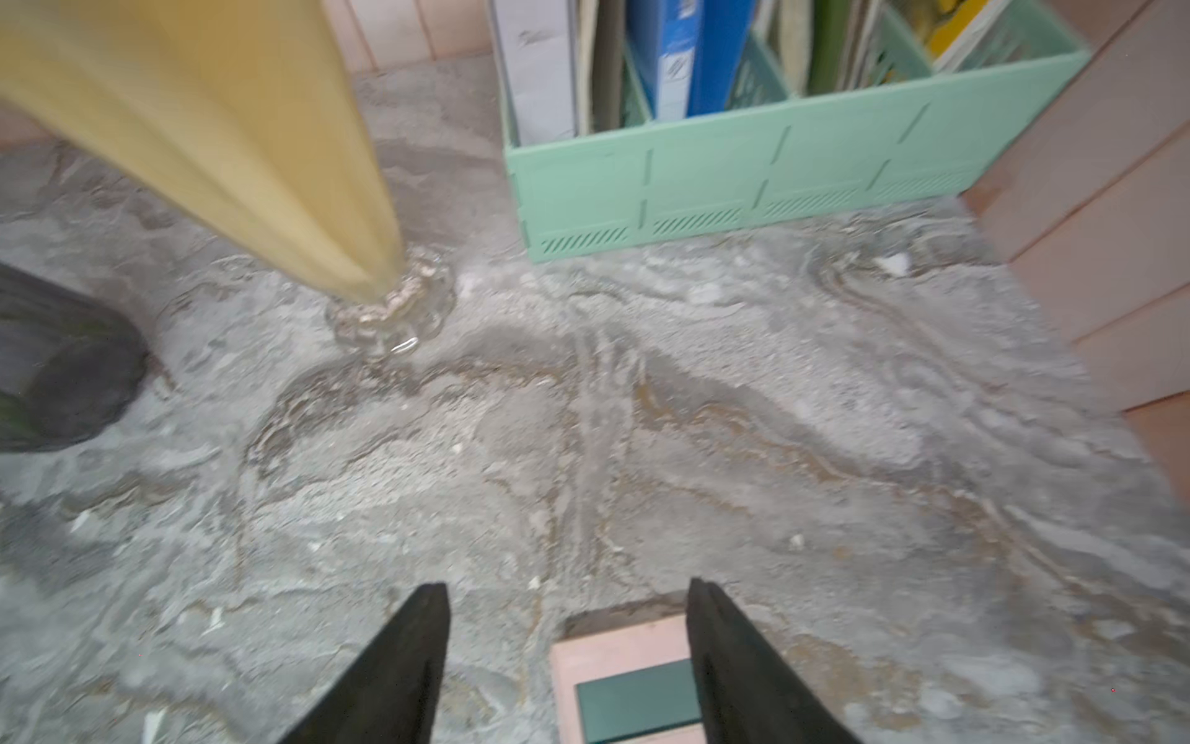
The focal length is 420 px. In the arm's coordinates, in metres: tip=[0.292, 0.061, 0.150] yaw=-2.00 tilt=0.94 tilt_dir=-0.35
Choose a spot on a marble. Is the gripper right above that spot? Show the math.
Marble: at (799, 411)
Where the gripper would land: (600, 597)
Error right in the picture: about 0.125 m
Error up in the picture: about 0.097 m
Picture right, in the arm's axes = (cos(yaw), sin(yaw)) = (cos(-2.00), sin(-2.00)) = (-0.416, -0.909)
Picture up, in the arm's axes = (-sin(yaw), cos(yaw)) = (0.909, -0.416)
Move = error right * picture right + error up * picture up = 0.125 * (-0.416, -0.909) + 0.097 * (0.909, -0.416) = (0.036, -0.154) m
Goal = tip + move = (0.292, 0.061) + (0.036, -0.154) = (0.328, -0.093) m
Length of the move = sqrt(0.036^2 + (-0.154)^2) = 0.158 m
Lined up (within 0.02 m)? 0.158 >= 0.02, so no
